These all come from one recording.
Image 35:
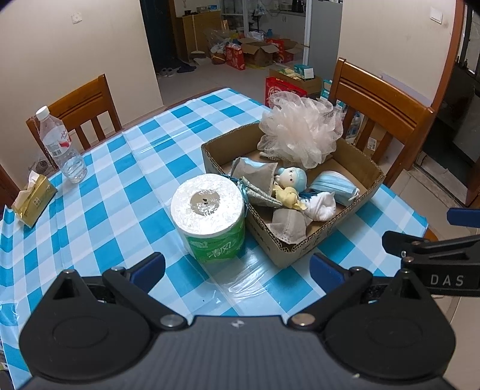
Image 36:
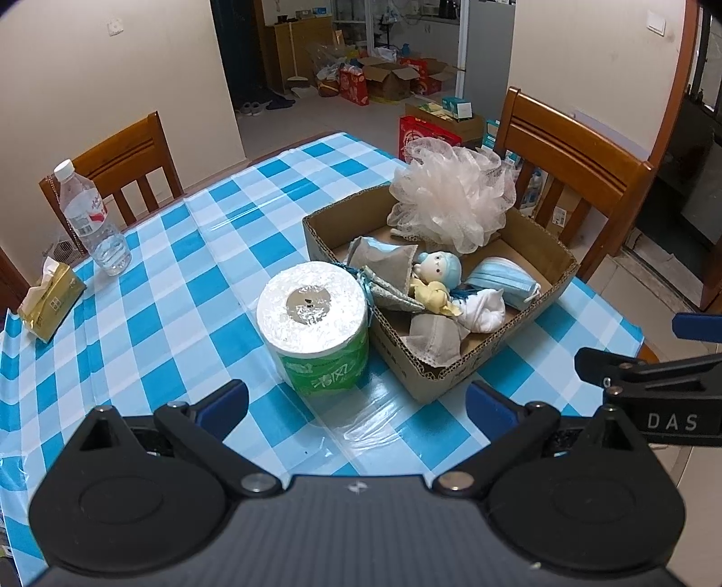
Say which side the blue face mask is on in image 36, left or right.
right
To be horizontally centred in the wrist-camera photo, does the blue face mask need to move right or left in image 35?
left
